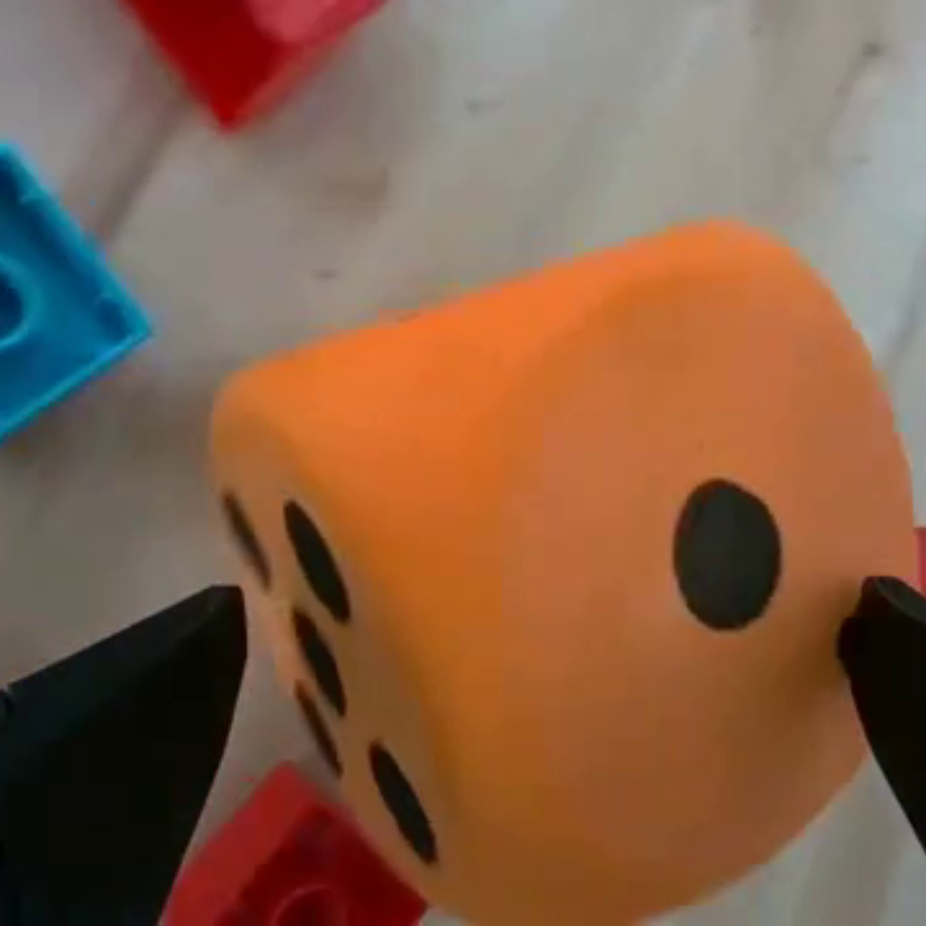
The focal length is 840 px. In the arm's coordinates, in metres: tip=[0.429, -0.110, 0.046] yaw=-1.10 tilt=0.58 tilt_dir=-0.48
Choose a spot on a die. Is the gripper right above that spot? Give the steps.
Die: pixel (567, 484)
Where the gripper would land: (545, 615)
Offset right in the image ≈ -0.011 m, ignoring height (the point only appears right of the landing spot because of the viewpoint)
Offset up in the image ≈ 0.018 m
Image right, in the arm's axes = (cos(yaw), sin(yaw)) = (cos(-1.10), sin(-1.10)) = (0.454, -0.891)
Image up, in the arm's axes = (-sin(yaw), cos(yaw)) = (0.891, 0.454)
Move = offset right * image right + offset up * image up = -0.011 * (0.454, -0.891) + 0.018 * (0.891, 0.454) = (0.011, 0.018) m
Target = tip + move = (0.429, -0.110) + (0.011, 0.018) = (0.440, -0.092) m
Distance to move = sqrt(0.011^2 + 0.018^2) = 0.021 m
Lined up (within 0.02 m)? 0.021 >= 0.02, so no
